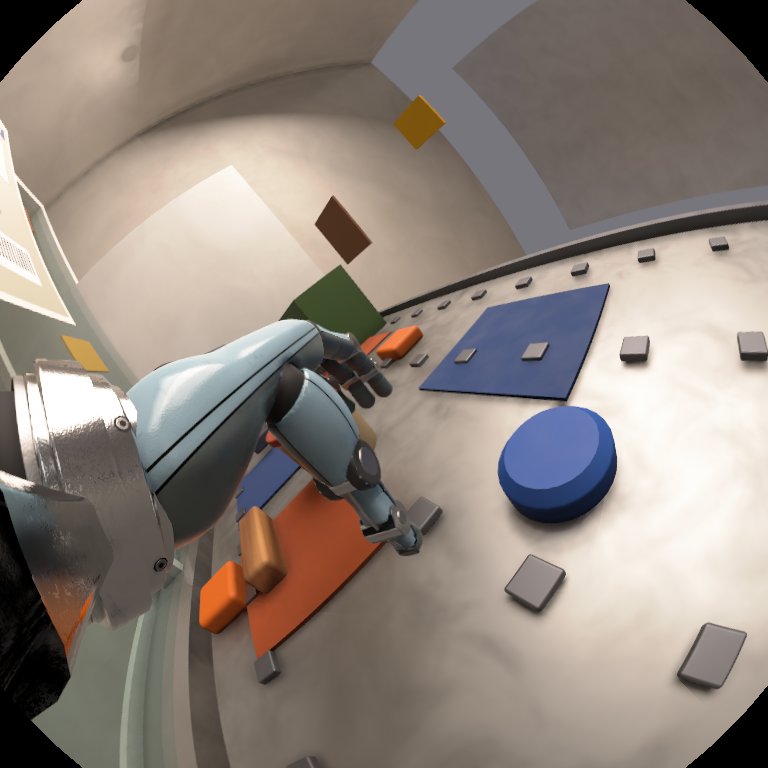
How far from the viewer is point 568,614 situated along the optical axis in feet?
0.286

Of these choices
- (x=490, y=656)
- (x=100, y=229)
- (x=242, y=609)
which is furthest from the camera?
(x=100, y=229)

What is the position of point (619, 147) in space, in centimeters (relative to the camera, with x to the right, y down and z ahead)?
(285.9, -287.1, 189.0)

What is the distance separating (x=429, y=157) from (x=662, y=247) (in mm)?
2524

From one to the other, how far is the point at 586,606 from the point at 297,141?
236.8cm

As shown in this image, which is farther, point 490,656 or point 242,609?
point 242,609

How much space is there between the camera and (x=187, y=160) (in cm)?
116.4

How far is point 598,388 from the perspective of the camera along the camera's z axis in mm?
179

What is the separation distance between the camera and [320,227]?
36.72 inches

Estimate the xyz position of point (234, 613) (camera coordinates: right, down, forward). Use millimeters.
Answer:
(-153, 235, 209)

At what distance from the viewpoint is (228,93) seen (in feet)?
3.879

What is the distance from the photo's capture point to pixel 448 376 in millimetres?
340

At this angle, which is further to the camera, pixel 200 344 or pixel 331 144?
pixel 331 144

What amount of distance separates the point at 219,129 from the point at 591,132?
3996 millimetres

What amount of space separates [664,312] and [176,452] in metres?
0.321

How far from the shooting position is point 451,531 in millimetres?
177

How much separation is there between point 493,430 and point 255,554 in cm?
25.0

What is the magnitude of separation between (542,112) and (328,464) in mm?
4595

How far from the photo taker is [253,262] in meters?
1.056

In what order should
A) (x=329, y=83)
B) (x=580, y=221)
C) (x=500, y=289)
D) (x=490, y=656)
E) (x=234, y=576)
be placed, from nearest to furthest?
(x=490, y=656) → (x=234, y=576) → (x=500, y=289) → (x=329, y=83) → (x=580, y=221)

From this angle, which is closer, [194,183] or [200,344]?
[200,344]

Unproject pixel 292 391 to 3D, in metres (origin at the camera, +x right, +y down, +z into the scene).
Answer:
(-0.033, 0.003, 0.102)

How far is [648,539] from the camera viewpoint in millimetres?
85
